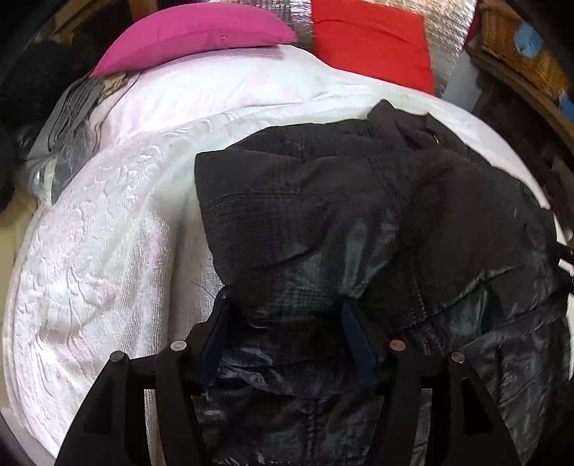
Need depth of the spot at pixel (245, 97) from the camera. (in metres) About 0.305m.
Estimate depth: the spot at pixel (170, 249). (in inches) About 6.3in.
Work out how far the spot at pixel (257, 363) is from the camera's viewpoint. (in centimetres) About 10.7cm.
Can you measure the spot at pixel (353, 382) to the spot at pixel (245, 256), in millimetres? About 97mm.
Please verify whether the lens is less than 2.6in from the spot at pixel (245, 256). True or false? False.
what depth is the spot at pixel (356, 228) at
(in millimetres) About 120mm.
